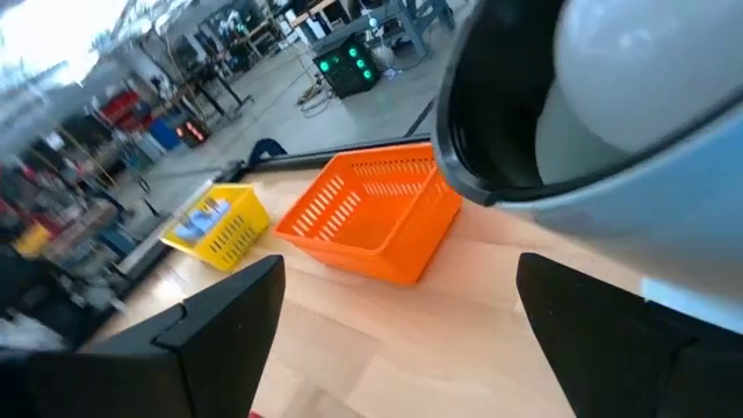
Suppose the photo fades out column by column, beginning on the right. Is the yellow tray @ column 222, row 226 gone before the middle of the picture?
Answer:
no
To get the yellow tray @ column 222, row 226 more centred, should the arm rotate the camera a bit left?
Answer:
yes
